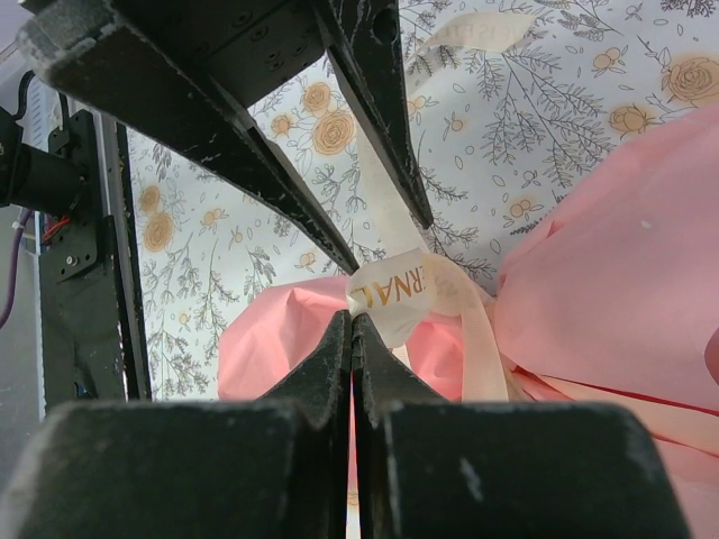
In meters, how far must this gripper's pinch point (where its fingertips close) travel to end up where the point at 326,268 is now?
0.19

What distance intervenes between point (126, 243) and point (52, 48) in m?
0.41

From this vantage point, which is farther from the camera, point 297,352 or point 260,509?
point 297,352

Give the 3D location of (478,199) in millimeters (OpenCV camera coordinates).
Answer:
(82, -49, 299)

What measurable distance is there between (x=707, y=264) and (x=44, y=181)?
0.53 meters

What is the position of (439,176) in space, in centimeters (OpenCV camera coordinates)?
(5.9, -6.7, 31.4)

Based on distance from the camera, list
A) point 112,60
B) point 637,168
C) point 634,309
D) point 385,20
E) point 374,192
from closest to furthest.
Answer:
point 112,60 < point 385,20 < point 634,309 < point 637,168 < point 374,192

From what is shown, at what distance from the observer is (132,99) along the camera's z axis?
9.7cm

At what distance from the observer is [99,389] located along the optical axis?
0.42m

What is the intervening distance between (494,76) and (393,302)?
0.23 metres

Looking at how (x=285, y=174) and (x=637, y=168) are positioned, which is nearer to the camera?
(x=285, y=174)

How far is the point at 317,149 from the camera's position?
1.197ft

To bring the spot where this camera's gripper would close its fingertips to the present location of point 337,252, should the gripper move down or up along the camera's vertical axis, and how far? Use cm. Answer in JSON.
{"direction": "up", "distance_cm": 2.5}

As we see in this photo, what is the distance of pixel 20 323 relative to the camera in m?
0.49

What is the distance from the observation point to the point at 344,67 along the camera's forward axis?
12.9 centimetres

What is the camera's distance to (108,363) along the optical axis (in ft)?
1.38

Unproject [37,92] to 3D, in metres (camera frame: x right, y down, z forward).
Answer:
(-0.421, -0.235, 0.574)

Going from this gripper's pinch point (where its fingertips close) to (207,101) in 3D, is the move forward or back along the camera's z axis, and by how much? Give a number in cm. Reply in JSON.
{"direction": "back", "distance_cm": 4.0}

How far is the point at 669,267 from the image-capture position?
13.6cm

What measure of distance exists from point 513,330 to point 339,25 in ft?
0.46

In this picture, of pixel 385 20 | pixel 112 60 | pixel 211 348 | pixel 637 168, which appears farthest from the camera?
pixel 211 348

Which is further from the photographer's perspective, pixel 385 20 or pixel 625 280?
pixel 625 280

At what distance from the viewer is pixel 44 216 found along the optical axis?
0.52 m

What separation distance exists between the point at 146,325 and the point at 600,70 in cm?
41.9

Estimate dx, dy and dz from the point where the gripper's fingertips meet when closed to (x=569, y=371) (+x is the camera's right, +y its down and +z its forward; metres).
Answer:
(0.084, 0.021, 0.019)

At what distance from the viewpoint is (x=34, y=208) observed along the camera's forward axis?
1.474 ft

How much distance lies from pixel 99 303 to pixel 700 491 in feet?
1.57
